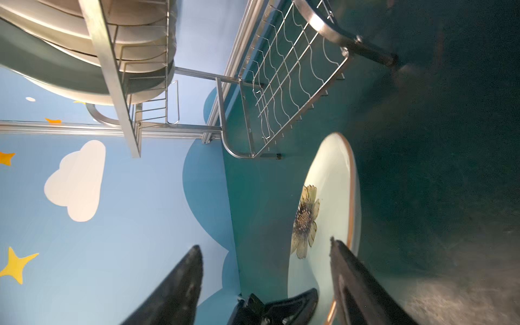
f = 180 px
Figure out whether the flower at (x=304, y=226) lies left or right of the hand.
right
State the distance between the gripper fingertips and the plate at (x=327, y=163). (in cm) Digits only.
12.5
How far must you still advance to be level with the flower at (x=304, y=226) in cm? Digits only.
10.5
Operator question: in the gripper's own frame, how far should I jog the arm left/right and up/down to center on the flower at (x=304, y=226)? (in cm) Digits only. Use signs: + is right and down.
5.3, 9.1
